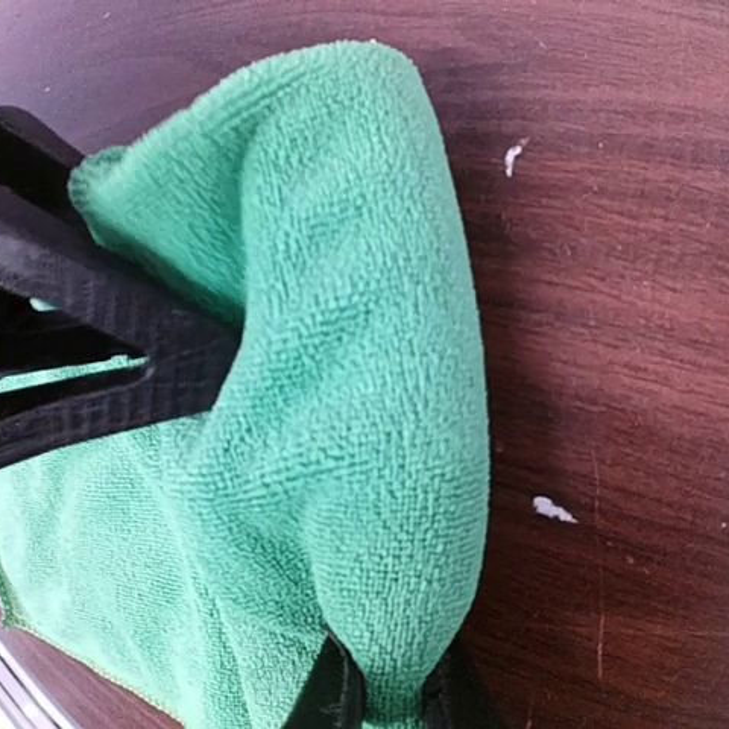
Q: how far are the fingertips from the green towel at [345, 287]? (Unit: mm) Roughly is fine.
Roughly 68 millimeters
